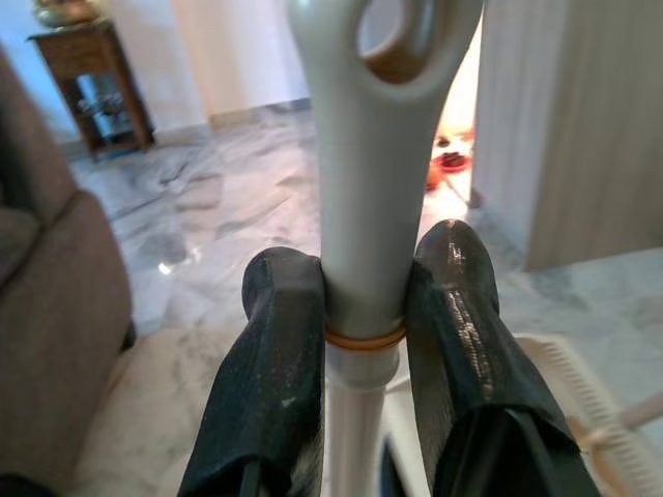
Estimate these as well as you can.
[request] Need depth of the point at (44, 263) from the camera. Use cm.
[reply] 81.6 cm.
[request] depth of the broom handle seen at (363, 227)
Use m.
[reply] 0.079 m.
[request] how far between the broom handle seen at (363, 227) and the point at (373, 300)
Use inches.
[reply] 0.8 in.
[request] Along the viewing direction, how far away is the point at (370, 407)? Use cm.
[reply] 12.0 cm.
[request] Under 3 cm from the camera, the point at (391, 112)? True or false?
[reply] False.
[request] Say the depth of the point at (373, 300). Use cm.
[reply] 9.0 cm.
